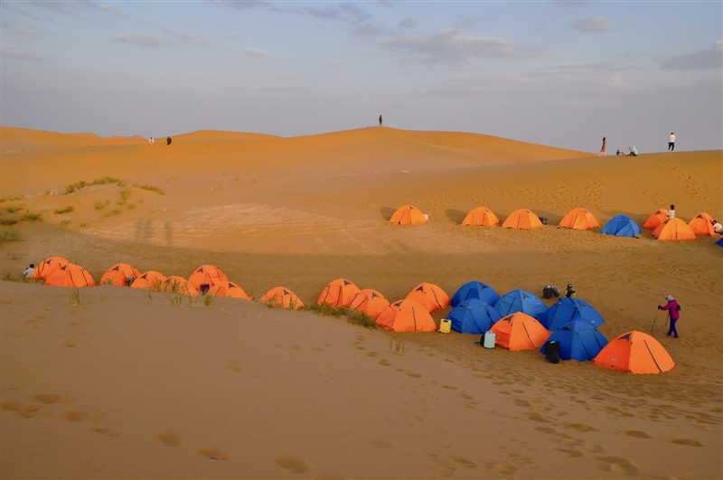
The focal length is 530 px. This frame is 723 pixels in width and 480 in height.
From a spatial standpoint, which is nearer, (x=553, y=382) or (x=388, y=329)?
(x=553, y=382)

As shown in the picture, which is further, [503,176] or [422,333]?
[503,176]

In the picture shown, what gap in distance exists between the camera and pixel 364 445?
4598 millimetres

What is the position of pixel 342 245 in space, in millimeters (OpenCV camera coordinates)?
(-879, 245, 23766)

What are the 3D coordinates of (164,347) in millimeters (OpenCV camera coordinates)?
(-2340, 1280, 6254)

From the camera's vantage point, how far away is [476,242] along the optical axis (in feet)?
77.4

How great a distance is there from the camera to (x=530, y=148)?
78.1 m

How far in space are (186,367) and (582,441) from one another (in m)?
4.44

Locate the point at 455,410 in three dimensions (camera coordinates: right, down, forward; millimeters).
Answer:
(1121, 2027, 6234)

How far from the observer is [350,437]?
4730 mm

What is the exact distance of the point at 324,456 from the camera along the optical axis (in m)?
4.25

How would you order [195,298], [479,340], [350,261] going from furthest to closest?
1. [350,261]
2. [479,340]
3. [195,298]

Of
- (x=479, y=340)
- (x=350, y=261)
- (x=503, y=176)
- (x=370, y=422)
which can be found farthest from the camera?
(x=503, y=176)

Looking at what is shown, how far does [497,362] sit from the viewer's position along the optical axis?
11242 millimetres

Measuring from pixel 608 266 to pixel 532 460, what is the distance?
1734cm

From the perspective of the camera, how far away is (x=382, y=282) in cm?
1944

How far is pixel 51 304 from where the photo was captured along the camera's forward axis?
7.56m

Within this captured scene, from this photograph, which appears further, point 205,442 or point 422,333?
point 422,333

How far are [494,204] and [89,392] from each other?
28054mm

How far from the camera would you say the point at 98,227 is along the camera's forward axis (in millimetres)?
26562

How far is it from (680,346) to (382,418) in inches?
473

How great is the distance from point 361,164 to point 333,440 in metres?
50.4

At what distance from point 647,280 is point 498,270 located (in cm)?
517
